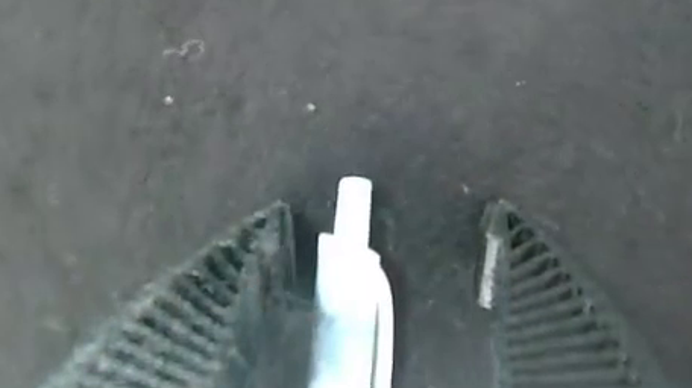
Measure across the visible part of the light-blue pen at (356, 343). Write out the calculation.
Physical size ≈ 1.4 cm
Opposite edges: (315, 340), (392, 346)
Size in the image = √((392 - 315)² + (346 - 340)²) = 77 px
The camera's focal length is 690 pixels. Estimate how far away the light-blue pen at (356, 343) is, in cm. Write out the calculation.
Distance = focal length · physical size / size in the image = 690 · 1.4 / 77 = 12.5 cm
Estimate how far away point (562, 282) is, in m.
0.103
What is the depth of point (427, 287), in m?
0.122
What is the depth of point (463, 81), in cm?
11.8
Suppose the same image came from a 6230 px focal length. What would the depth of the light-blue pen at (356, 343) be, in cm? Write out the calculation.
Distance = focal length · physical size / size in the image = 6230 · 1.4 / 77 = 113.3 cm
